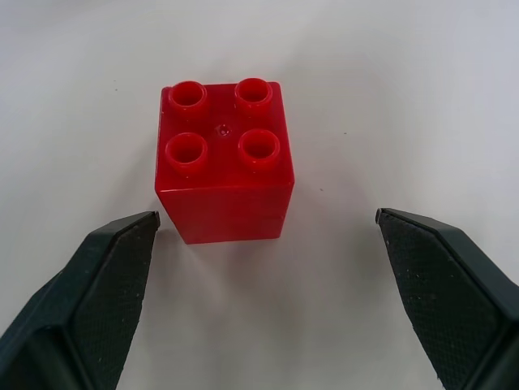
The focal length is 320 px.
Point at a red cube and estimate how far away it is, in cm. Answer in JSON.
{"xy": [224, 176], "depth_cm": 7.9}
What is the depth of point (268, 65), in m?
0.15
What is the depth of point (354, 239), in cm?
10.8
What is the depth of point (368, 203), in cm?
11.4
